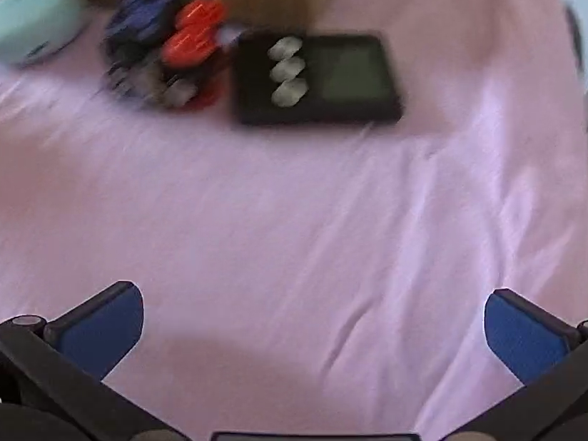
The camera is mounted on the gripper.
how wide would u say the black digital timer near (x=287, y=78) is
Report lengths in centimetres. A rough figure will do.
7
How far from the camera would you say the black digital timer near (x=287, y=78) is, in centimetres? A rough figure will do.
22
